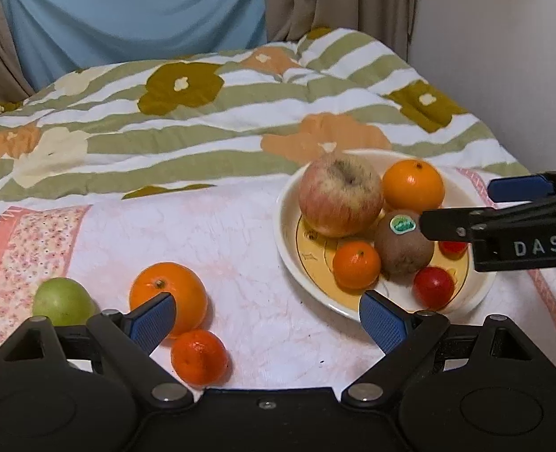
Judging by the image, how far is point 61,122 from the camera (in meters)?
0.800

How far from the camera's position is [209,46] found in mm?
1293

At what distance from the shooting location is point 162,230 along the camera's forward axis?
0.310 metres

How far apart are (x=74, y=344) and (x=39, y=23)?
1.613 meters

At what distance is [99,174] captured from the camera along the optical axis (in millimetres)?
676

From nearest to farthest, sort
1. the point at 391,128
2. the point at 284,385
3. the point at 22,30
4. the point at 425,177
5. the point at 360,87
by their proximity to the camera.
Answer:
the point at 284,385, the point at 425,177, the point at 391,128, the point at 360,87, the point at 22,30

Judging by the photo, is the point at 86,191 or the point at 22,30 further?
the point at 22,30

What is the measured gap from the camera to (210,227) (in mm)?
311

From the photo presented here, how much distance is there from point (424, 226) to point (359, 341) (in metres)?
0.101

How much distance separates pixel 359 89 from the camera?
0.798 metres

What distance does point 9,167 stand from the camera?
69.3 cm

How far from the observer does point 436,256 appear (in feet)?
0.897

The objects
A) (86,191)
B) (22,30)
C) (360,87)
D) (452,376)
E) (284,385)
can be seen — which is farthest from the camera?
(22,30)

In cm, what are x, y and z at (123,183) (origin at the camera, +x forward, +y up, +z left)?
(65.9, 9.2, 33.2)

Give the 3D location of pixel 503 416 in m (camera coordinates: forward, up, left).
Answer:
(0.046, -0.037, -0.045)

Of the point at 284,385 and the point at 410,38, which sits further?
the point at 410,38

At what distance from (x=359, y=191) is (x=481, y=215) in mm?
120

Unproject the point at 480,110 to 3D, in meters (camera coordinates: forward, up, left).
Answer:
(0.956, 0.399, -0.711)

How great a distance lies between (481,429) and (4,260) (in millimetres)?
421

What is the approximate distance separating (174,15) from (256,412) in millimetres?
1505

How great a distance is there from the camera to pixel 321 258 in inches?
10.97

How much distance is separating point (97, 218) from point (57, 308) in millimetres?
142

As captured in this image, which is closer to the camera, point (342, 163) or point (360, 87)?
point (342, 163)
